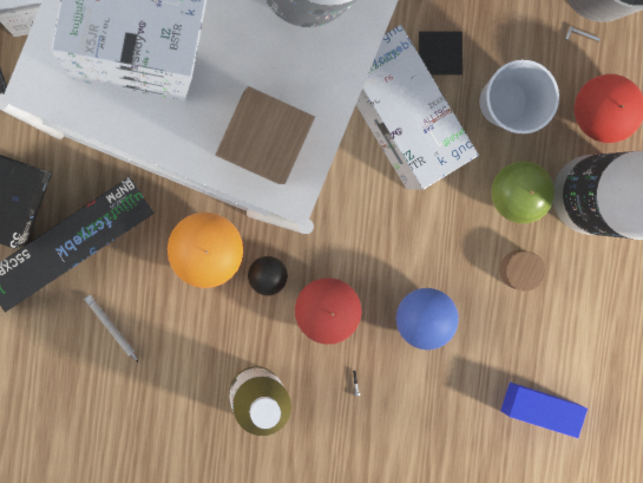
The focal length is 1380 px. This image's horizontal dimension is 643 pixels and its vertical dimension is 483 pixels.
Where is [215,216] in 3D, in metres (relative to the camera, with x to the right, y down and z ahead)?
(-0.111, -0.026, 1.441)

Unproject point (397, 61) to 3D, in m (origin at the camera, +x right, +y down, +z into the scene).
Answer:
(0.077, -0.184, 1.417)

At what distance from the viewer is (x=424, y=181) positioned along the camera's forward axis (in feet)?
4.676

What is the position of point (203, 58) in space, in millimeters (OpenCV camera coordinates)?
(-80, -125, 936)

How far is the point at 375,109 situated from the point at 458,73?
144mm

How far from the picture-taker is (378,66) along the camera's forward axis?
141.5 cm

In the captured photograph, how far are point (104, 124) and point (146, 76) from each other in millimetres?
156

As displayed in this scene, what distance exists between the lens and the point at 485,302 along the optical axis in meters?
1.533

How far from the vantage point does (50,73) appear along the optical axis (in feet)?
3.032

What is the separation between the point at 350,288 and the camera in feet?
4.825

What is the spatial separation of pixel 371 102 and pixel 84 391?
0.438 meters

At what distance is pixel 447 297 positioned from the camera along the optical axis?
1482 mm

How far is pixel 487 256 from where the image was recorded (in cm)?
153.1

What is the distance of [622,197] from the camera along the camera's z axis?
1309mm

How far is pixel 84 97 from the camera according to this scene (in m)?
0.928

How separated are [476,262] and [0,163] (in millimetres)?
530
